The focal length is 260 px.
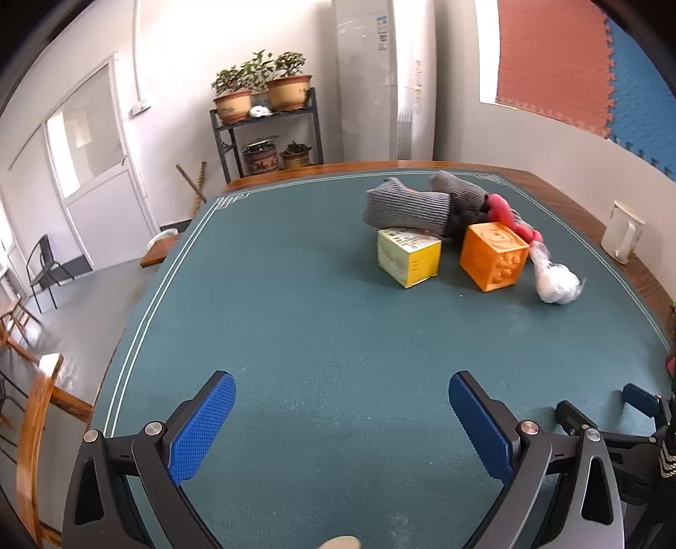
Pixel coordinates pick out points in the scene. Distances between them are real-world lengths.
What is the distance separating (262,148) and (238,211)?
1112 mm

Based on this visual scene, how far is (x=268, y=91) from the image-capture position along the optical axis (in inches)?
40.77

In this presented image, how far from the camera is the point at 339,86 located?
44.28 inches

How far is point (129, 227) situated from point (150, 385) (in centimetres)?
235.0

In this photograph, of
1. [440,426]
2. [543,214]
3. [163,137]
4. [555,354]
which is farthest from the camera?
[163,137]

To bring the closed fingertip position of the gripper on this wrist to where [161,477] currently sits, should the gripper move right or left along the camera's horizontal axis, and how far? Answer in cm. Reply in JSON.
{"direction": "left", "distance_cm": 4.6}

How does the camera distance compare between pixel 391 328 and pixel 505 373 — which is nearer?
pixel 505 373

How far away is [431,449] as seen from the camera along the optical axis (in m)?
0.137

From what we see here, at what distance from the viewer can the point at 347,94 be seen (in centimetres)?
110.6

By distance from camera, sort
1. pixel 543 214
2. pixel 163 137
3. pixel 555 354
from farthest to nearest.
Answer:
pixel 163 137 > pixel 543 214 > pixel 555 354

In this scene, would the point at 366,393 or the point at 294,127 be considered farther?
the point at 294,127

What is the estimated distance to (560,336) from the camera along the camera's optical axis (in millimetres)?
182

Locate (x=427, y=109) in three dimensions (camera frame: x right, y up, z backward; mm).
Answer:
(442, 963, -1025)

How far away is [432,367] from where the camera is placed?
182 millimetres

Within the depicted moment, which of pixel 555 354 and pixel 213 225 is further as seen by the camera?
pixel 213 225

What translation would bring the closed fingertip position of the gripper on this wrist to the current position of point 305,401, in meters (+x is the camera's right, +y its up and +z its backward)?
(-0.025, -0.039, -0.042)

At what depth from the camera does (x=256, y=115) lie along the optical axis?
1.083 m

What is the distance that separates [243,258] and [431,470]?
30.4 centimetres

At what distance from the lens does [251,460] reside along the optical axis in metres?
0.140

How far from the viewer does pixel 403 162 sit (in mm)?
612

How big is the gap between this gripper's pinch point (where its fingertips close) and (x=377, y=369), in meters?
0.065

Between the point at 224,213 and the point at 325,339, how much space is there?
1.205ft

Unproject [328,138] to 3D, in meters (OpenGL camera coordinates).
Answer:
(-0.085, 1.022, -1.448)

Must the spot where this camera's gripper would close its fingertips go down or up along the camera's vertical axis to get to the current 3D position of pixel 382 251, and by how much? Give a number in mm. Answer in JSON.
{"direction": "up", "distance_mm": 80}

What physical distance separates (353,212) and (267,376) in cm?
28.2

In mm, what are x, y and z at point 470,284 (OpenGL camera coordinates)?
(132, 14, -245)

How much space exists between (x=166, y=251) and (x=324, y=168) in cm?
90.4
